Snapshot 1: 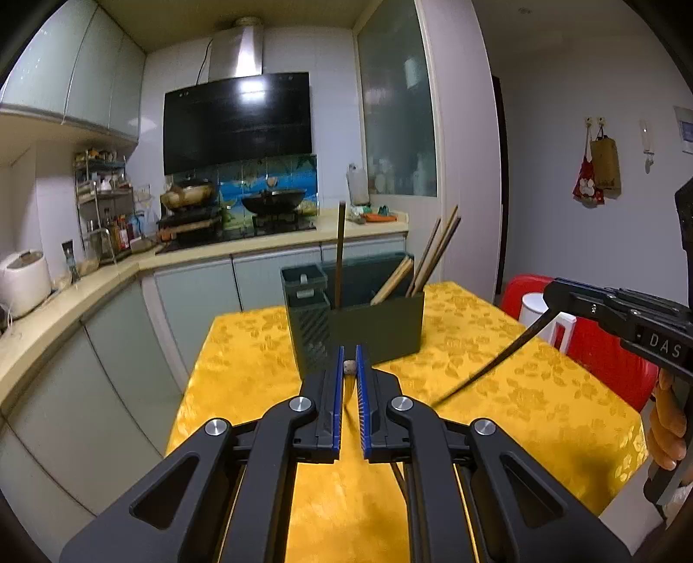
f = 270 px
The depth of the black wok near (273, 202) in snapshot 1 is 110 cm.
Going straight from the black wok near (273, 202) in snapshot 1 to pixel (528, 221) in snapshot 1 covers 196 cm.
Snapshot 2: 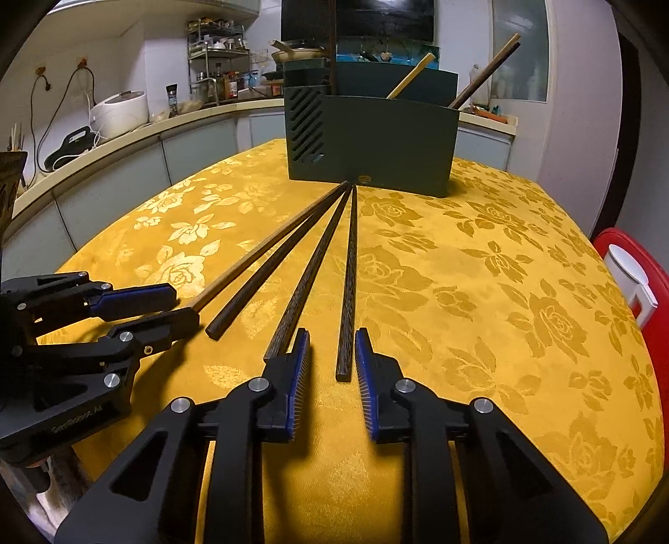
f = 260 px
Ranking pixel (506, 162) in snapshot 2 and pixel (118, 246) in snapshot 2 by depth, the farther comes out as pixel (506, 162) in snapshot 2.
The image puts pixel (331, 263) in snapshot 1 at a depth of 40 cm.
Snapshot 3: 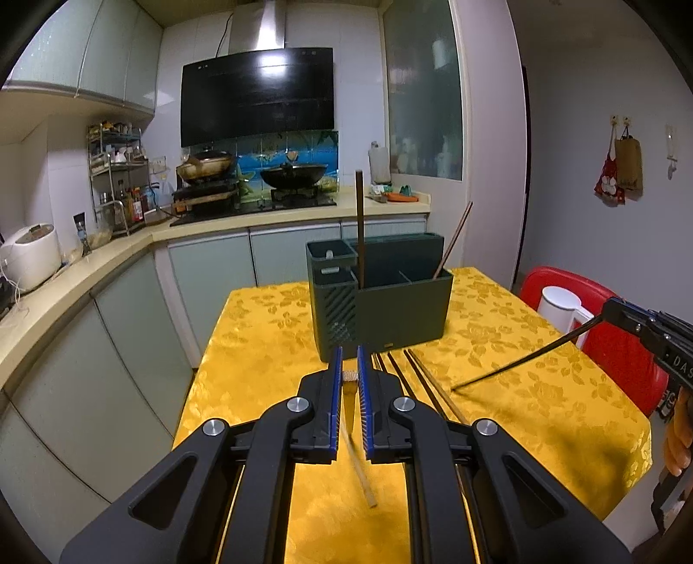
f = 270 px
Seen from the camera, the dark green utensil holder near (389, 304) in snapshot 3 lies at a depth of 37 cm.
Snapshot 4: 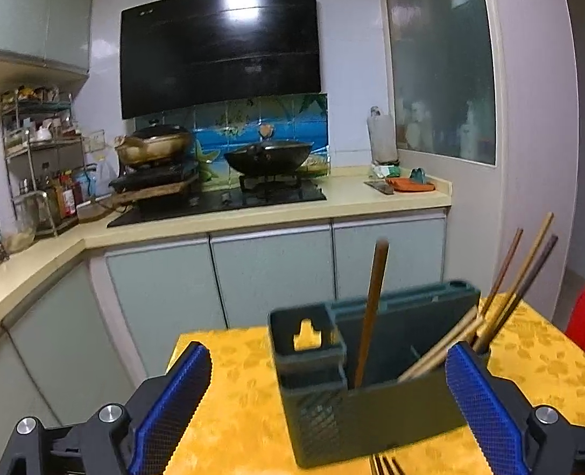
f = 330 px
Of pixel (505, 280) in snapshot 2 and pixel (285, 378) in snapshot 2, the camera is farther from pixel (505, 280) in snapshot 2.
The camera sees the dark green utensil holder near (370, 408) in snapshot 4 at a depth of 26 cm.
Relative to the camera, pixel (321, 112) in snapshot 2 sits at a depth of 26 cm.
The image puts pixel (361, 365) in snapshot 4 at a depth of 24 cm.
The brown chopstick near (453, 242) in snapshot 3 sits 41 cm from the camera.
